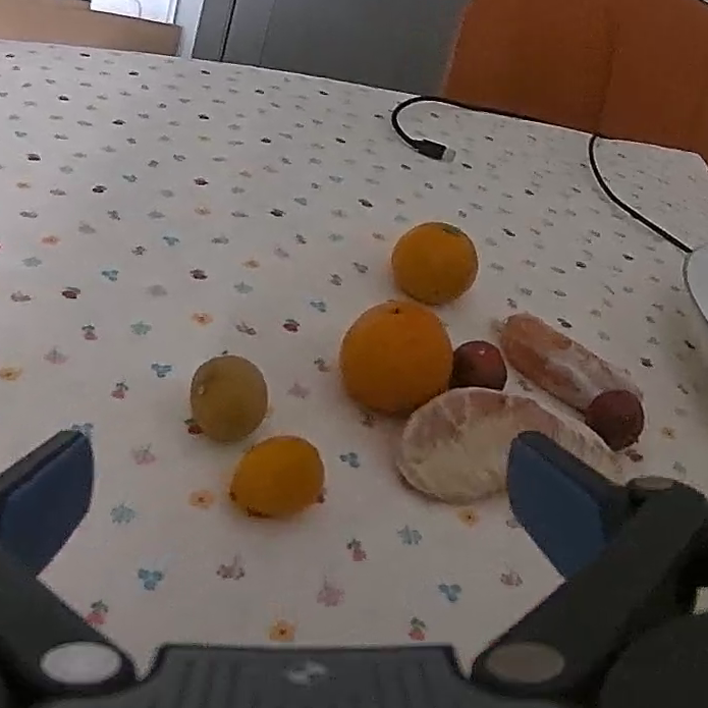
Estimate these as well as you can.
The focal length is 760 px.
### Setting something down next to the yellowish fruit at (x=275, y=480) but not between the yellowish fruit at (x=275, y=480) and the small orange at (x=434, y=259), which side of the yellowish fruit at (x=275, y=480) should it go, right or left?
(A) left
(B) right
(A) left

### If the small orange at (x=434, y=259) should be pushed toward the yellowish fruit at (x=275, y=480), do the fingers go on its left or right side in the camera image?
(A) left
(B) right
(B) right

### With view-space z negative in front of the camera, would the yellowish fruit at (x=275, y=480) or the small orange at (x=434, y=259) have a z of greater magnitude? Choose the yellowish fruit at (x=275, y=480) or the small orange at (x=434, y=259).
(A) the small orange
(B) the yellowish fruit
(A) the small orange

### Would the small orange at (x=434, y=259) have a smaller row number than the yellowish fruit at (x=275, y=480) in an image array where row 0 is the top?
(A) no
(B) yes
(B) yes

